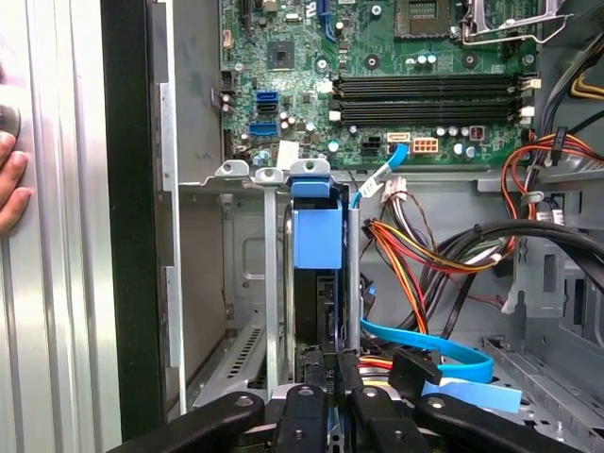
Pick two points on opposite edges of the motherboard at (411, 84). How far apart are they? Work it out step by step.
True span ≈ 23.3 cm
Endpoints: (222, 84), (534, 84)
Span in pixels = 534 − 222 = 312 px
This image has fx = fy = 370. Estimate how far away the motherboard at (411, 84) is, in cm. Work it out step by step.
Distance from the camera = focal length × true span ÷ span in pixels = 370 × 23.3 ÷ 312 = 27.6 cm
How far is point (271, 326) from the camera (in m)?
0.172
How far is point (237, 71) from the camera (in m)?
0.297
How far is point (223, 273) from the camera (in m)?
0.318
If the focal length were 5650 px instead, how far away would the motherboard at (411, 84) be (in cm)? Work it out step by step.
Distance from the camera = focal length × true span ÷ span in pixels = 5650 × 23.3 ÷ 312 = 421.9 cm
